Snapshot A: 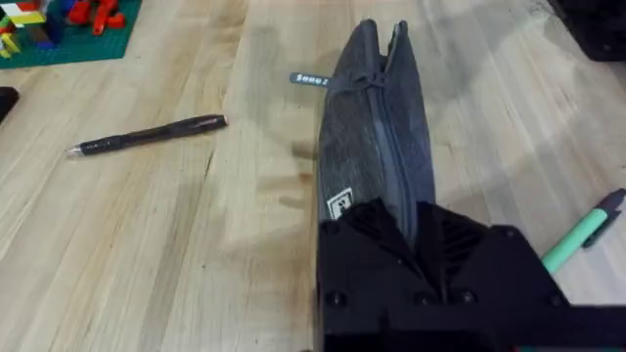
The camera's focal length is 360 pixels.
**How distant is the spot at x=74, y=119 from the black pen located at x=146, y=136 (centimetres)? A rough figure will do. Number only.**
9

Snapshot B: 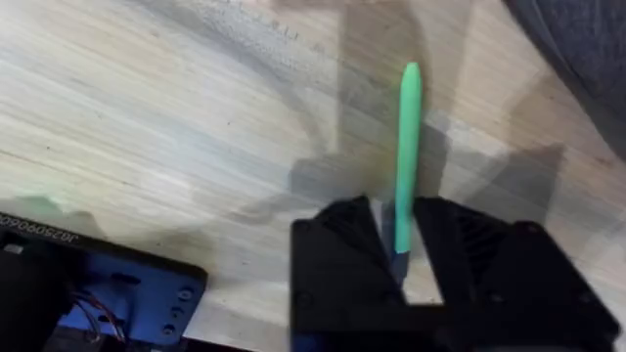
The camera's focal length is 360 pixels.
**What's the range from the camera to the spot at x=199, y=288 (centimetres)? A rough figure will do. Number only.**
22

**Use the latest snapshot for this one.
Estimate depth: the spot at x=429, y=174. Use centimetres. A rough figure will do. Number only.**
20

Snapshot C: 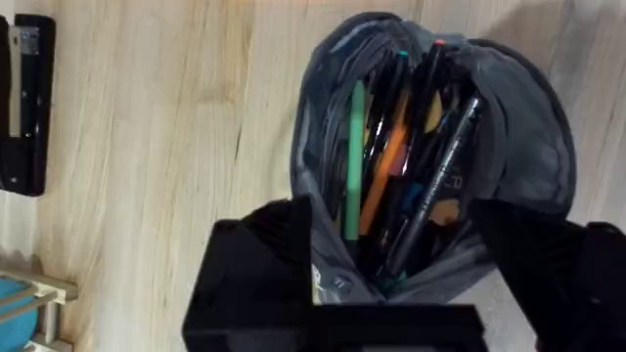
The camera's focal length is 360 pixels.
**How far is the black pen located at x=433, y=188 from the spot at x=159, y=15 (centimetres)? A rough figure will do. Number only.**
29

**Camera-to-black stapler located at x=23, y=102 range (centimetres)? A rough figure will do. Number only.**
36

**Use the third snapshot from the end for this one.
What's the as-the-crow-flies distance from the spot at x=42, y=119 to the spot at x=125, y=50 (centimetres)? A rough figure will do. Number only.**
12

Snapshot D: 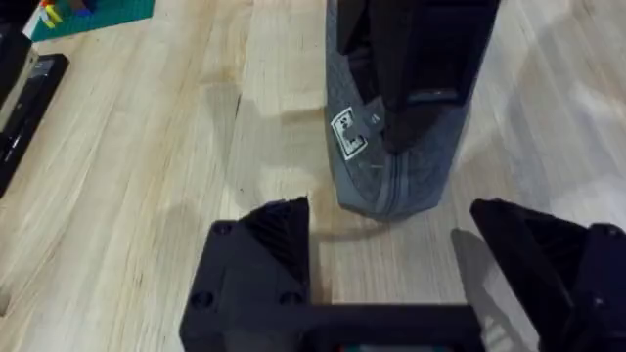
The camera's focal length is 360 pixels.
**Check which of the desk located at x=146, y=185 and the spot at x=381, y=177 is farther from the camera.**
desk located at x=146, y=185

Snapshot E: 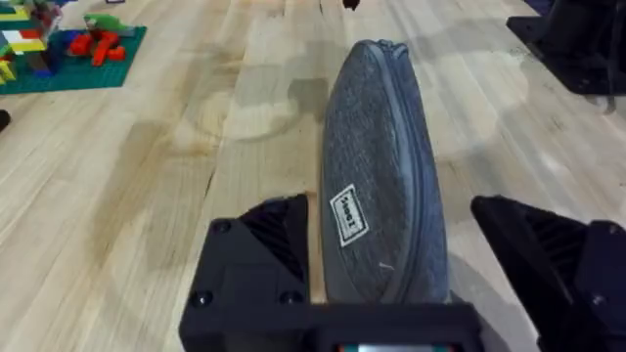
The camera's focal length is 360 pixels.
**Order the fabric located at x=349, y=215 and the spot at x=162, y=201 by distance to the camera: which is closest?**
fabric located at x=349, y=215

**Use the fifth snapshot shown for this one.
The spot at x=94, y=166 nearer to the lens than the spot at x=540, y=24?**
yes

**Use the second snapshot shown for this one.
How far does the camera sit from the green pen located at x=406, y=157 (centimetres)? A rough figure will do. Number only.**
19

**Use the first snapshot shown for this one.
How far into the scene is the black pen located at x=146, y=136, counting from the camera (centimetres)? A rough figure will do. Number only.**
32

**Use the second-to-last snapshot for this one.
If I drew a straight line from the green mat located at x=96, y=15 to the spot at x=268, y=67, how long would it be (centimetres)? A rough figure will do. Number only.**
26

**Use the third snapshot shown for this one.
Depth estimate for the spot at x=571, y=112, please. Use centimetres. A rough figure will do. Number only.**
25

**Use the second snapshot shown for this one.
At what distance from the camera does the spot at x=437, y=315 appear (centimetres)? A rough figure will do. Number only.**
11

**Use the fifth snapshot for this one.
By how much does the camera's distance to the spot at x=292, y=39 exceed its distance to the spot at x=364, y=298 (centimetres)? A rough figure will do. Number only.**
30

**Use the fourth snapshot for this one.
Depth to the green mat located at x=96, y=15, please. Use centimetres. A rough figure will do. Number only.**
45

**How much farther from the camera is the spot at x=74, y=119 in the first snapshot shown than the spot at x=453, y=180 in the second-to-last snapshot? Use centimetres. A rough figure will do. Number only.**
8

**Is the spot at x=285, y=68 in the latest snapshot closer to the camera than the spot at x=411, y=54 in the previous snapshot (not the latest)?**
no

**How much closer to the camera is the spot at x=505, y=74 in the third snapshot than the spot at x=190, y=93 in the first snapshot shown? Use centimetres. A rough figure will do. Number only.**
16

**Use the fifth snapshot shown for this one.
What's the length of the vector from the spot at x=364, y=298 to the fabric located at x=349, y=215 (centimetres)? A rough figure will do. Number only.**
5

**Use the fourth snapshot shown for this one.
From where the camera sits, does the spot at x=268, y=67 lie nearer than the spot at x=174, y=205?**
no

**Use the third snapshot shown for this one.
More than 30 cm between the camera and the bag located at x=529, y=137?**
no

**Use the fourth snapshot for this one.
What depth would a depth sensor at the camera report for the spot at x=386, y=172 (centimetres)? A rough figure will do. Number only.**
22

